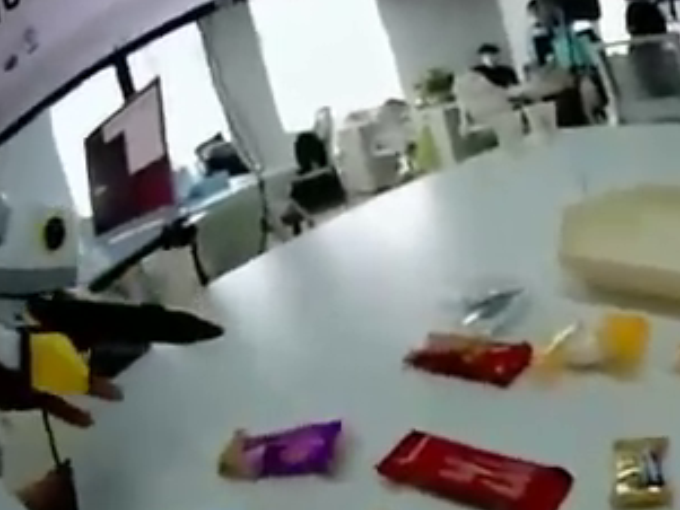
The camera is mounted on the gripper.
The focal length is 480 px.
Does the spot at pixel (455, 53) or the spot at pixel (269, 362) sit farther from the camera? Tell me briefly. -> The farther one is the spot at pixel (455, 53).
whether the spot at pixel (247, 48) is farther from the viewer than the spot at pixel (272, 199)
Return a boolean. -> True
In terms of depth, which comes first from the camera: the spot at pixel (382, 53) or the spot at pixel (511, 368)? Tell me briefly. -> Closer: the spot at pixel (511, 368)
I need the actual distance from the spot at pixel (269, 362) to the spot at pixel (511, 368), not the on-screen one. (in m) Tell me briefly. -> About 0.22 metres apart.
